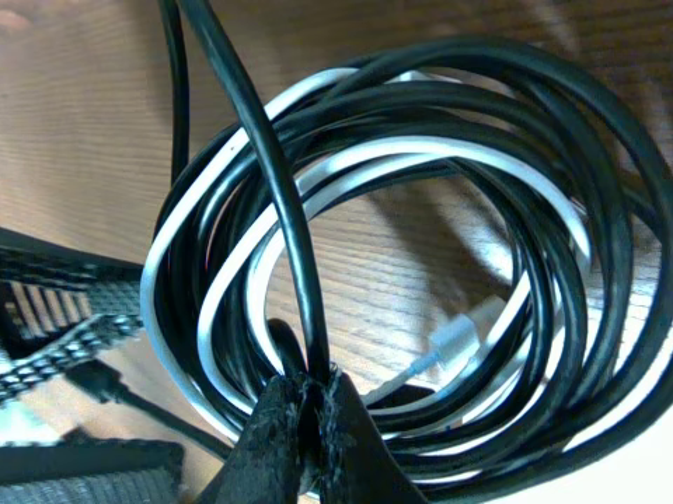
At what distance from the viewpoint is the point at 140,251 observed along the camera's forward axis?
269 mm

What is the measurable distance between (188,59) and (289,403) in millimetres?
165

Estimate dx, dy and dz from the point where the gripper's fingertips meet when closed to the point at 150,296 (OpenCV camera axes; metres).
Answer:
(-0.038, -0.023, 0.016)

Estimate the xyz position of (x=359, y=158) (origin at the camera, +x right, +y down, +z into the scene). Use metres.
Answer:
(0.005, -0.020, 0.099)

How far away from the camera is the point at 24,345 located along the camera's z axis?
14.2 centimetres

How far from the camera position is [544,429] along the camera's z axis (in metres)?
0.115

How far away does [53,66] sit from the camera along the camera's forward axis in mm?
260

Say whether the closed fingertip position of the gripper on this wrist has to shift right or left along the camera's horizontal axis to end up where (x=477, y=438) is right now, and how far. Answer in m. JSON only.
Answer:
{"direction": "right", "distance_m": 0.044}

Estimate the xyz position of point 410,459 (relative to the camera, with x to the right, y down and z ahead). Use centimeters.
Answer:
(2.0, 5.6, 12.5)

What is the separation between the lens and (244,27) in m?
0.168

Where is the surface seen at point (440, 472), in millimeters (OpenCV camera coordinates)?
(27, 57, 120)

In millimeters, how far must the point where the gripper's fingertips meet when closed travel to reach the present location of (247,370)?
23

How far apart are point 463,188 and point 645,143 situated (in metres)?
0.050

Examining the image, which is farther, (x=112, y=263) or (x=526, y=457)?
(x=112, y=263)

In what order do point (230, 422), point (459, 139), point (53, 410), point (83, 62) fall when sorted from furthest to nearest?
1. point (53, 410)
2. point (83, 62)
3. point (230, 422)
4. point (459, 139)

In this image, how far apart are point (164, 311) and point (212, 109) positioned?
0.111 metres

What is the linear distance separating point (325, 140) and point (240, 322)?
0.158ft

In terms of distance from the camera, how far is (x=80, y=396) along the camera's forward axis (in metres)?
0.434

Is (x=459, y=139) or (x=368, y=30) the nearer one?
(x=459, y=139)

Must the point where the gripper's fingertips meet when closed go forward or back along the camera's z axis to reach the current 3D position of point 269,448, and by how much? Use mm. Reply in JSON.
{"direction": "back", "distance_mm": 30}

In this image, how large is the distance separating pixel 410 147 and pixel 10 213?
43.0cm

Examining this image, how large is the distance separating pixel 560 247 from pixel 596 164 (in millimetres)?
20

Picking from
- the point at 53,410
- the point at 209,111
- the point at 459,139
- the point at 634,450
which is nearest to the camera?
the point at 459,139

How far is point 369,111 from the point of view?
97 millimetres

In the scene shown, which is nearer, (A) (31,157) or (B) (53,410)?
(A) (31,157)

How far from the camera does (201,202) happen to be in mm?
101

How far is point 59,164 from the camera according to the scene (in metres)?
0.297
